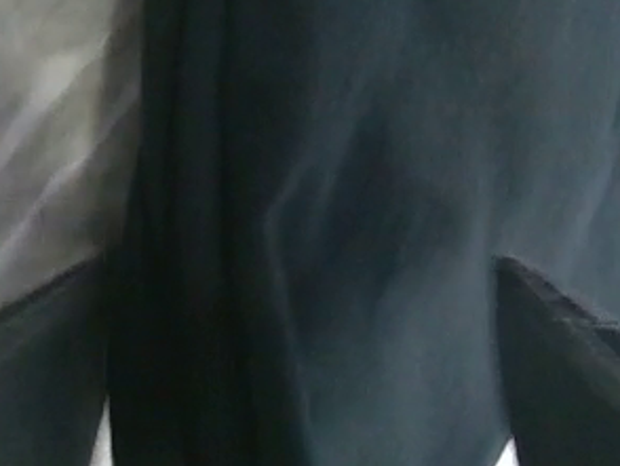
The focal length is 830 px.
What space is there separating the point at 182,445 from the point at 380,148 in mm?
58

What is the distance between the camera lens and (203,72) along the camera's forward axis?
113 millimetres

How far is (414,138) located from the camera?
145 mm

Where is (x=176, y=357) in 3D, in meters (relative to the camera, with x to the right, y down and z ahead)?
(-0.021, 0.019, 0.130)

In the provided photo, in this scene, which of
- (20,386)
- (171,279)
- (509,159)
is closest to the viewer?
(20,386)

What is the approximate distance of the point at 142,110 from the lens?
120 mm

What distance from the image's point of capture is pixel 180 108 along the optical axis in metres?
0.116

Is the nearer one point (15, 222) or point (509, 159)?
point (15, 222)

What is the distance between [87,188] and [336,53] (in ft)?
0.155

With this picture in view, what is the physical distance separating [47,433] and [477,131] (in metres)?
0.093

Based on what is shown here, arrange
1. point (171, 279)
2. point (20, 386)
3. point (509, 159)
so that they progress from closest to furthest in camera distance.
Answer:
1. point (20, 386)
2. point (171, 279)
3. point (509, 159)

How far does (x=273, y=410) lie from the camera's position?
132 mm

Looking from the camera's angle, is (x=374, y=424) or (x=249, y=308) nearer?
(x=249, y=308)

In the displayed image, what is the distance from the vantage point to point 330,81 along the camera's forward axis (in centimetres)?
12.3

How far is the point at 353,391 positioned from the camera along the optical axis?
17.0 cm

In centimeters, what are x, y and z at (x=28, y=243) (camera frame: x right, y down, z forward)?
(-4.6, 0.2, 13.6)

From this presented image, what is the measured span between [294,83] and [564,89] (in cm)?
7.6

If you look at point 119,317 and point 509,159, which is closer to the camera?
point 119,317

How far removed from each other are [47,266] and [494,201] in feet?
0.298

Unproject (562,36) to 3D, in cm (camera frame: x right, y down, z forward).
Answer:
(4.9, -3.8, 15.7)

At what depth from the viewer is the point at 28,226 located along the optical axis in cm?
13.3

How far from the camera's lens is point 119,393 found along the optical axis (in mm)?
136

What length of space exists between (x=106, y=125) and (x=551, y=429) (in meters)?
0.079
